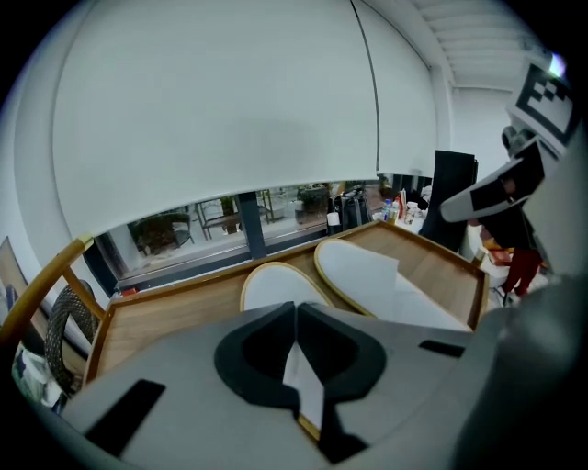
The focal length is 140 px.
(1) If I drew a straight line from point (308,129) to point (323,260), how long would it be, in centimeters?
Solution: 59.2
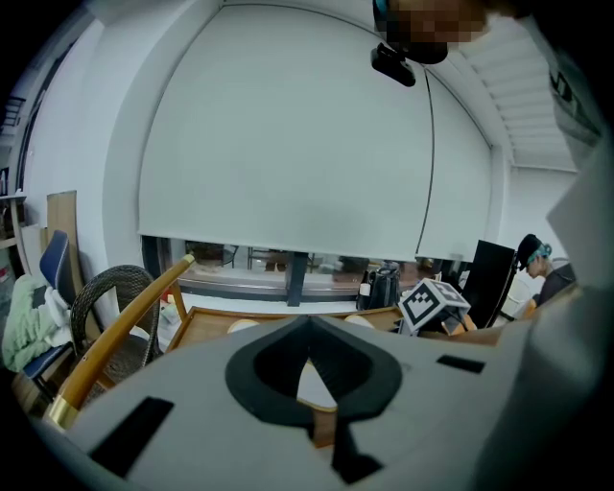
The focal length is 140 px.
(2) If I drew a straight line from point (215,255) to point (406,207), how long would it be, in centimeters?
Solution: 156.2
